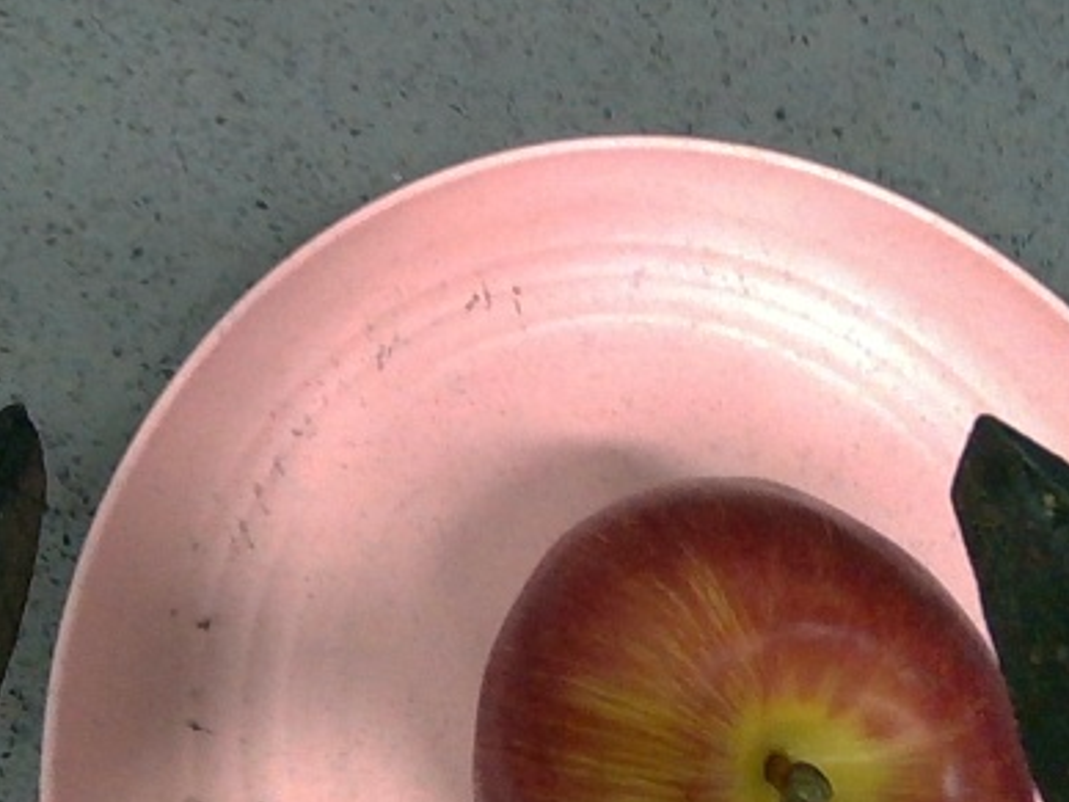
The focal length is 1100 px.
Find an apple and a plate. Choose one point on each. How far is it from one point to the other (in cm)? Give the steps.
Apple: at (737, 701), depth: about 14.3 cm
Plate: at (560, 329), depth: about 23.2 cm
Offset in the image plane: about 4.3 cm
Depth offset = 23.2 - 14.3 = 8.9 cm
Distance = sqrt(offset in the image plane^2 + depth offset^2) = sqrt(4.3^2 + 8.9^2) = 9.9 cm
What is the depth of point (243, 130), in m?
0.26
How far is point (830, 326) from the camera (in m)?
0.24
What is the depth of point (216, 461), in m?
0.21
